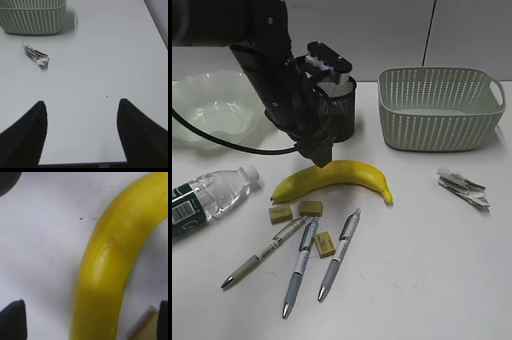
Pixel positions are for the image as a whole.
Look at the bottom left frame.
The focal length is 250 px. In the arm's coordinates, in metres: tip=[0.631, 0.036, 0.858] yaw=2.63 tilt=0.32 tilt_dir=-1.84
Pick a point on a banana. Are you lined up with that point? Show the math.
Banana: pixel (118, 261)
Spot straight below the gripper: (95, 299)
Error right in the picture ≈ 0.015 m
Error up in the picture ≈ 0.026 m
Picture right, in the arm's axes = (cos(yaw), sin(yaw)) = (cos(2.63), sin(2.63)) = (-0.872, 0.490)
Picture up, in the arm's axes = (-sin(yaw), cos(yaw)) = (-0.490, -0.872)
Move = error right × picture right + error up × picture up = 0.015 × (-0.872, 0.490) + 0.026 × (-0.490, -0.872) = (-0.026, -0.015) m
New position = tip + move = (0.631, 0.036) + (-0.026, -0.015) = (0.605, 0.021) m
Distance to move = √((-0.026)² + (-0.015)²) = 0.030 m
Lined up (within 0.02 m)? 0.030 ≥ 0.02, so no
